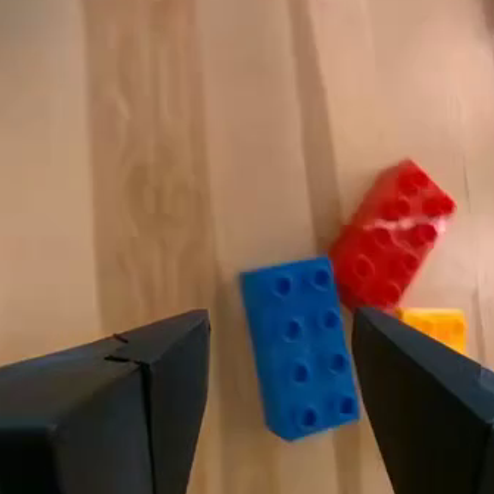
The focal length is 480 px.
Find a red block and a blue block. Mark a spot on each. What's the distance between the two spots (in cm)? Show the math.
Red block: pixel (388, 235), depth: about 19.2 cm
Blue block: pixel (290, 296), depth: about 17.3 cm
Difference in the image plane: about 4.8 cm
Depth difference = 19.2 - 17.3 = 1.9 cm
Straight-line distance = sqrt(difference in the image plane^2 + depth difference^2) = sqrt(4.8^2 + 1.9^2) = 5.2 cm
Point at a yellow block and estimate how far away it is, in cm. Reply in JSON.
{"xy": [437, 322], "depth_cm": 19.3}
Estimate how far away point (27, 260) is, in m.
0.17
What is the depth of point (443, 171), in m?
0.23
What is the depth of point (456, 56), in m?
0.25
